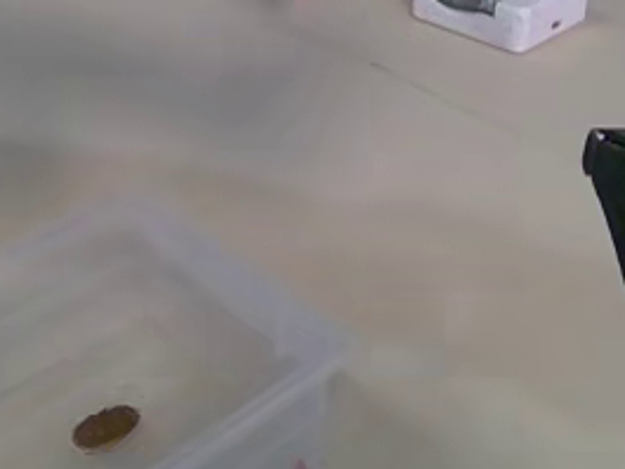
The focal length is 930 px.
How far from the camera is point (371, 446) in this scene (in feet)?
0.930

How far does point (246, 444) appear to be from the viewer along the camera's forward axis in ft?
0.866

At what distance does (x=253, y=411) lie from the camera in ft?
0.831

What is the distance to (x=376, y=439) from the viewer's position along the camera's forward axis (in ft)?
0.939

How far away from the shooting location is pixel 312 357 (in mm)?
284

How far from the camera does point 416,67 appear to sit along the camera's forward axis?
492 millimetres

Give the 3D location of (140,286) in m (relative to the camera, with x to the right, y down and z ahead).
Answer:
(-0.062, 0.018, 0.337)

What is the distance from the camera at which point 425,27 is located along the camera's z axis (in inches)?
21.07

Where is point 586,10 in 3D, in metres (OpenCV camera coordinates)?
(0.154, -0.128, 0.536)

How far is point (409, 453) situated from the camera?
28.2cm

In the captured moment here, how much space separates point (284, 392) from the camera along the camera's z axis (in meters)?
0.262
